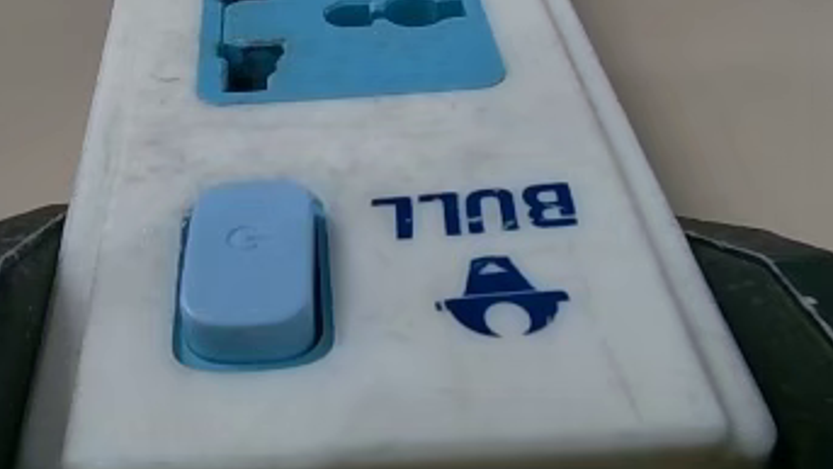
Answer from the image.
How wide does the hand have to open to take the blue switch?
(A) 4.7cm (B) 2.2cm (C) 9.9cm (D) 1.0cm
D
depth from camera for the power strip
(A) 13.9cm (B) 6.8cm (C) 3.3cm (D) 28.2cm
B
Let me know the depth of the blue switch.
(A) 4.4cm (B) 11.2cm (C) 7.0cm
C
